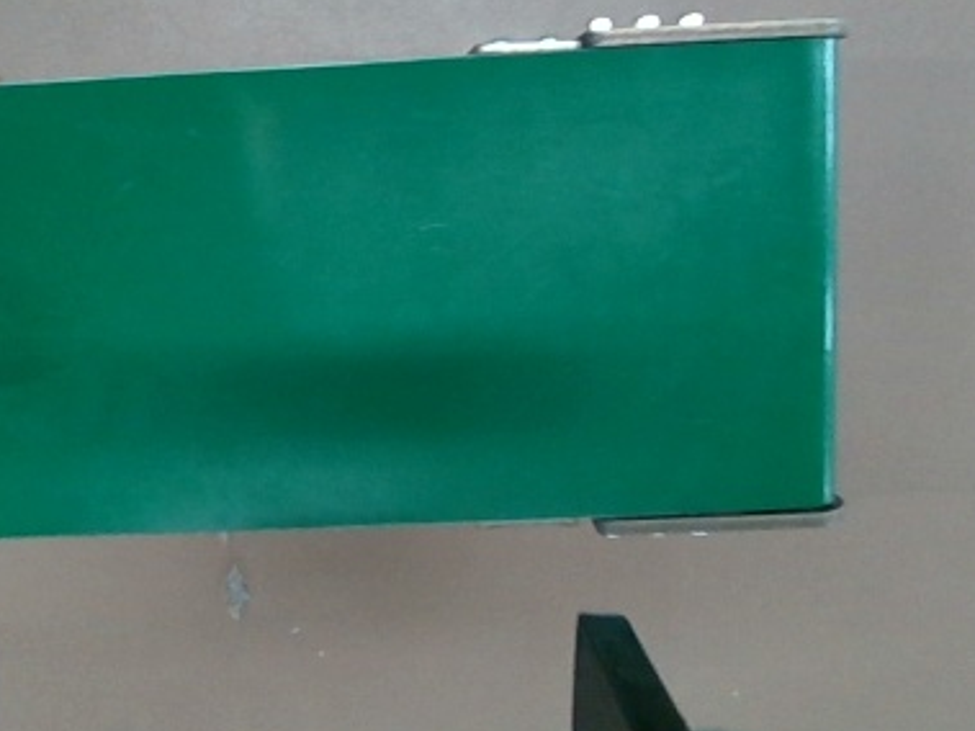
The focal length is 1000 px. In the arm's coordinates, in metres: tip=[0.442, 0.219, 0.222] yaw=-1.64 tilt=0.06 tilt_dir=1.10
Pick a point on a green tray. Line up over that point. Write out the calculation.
Green tray: at (495, 286)
Where the gripper would land: (346, 418)
Offset right in the picture ≈ 0.047 m
Offset up in the picture ≈ 0.042 m
Picture right, in the arm's axes = (cos(yaw), sin(yaw)) = (cos(-1.64), sin(-1.64)) = (-0.069, -0.998)
Picture up, in the arm's axes = (-sin(yaw), cos(yaw)) = (0.998, -0.069)
Move = offset right · picture right + offset up · picture up = 0.047 · (-0.069, -0.998) + 0.042 · (0.998, -0.069) = (0.039, -0.050) m
Target = tip + move = (0.442, 0.219) + (0.039, -0.050) = (0.481, 0.169) m
Length of the move = √(0.039² + (-0.050)²) = 0.063 m
Lined up already (within 0.02 m)? 0.063 ≥ 0.02, so no
